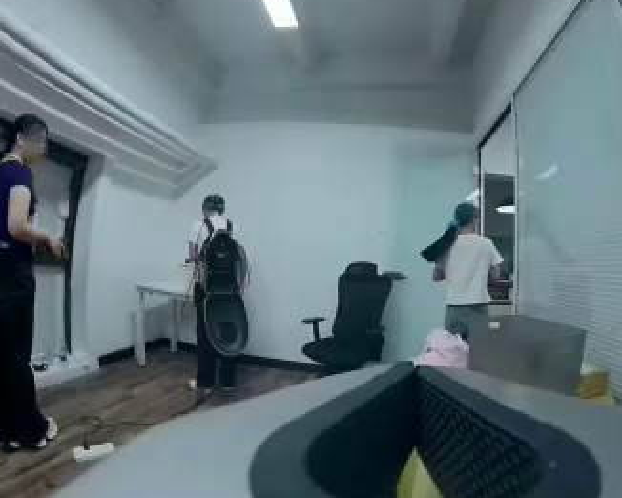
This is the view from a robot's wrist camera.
**Tell me how far it is between the basket located at x=529, y=350 and the clothes located at x=443, y=350. Report lengths in m. Just the number.**
0.39

**Tell me the distance from the camera to the office chair located at x=355, y=313. Report lengths in m. Just the number.**
2.63

**Compare the depth of the clothes located at x=443, y=350 and the basket located at x=529, y=350. Which is farther?**
clothes

**Next: the surface at x=184, y=128 or the surface at x=399, y=86, which is closer to the camera?**
surface at x=399, y=86

**farther from camera: the surface at x=210, y=147 or the surface at x=584, y=155?**
surface at x=210, y=147

**What's the 3D distance the office chair located at x=355, y=313 to the surface at x=302, y=31 (m)? Just the number.**
2.92

**what is distance of the surface at x=302, y=31 to the camera
Report lengths in m. Just the number.**
2.63

**Report the depth value at the surface at x=468, y=75. Report lengths in m. Just the number.**
2.63

